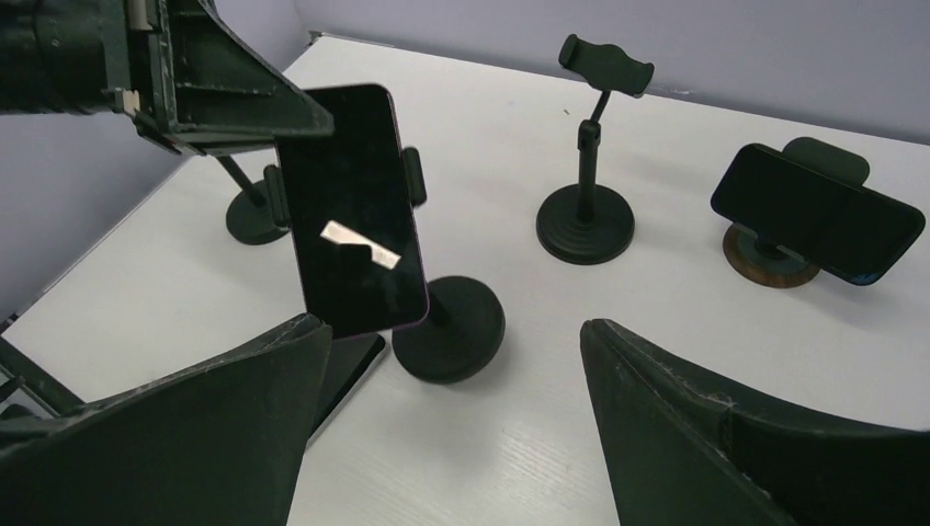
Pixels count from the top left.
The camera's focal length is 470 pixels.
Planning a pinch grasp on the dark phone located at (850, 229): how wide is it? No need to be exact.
7 cm, roughly.
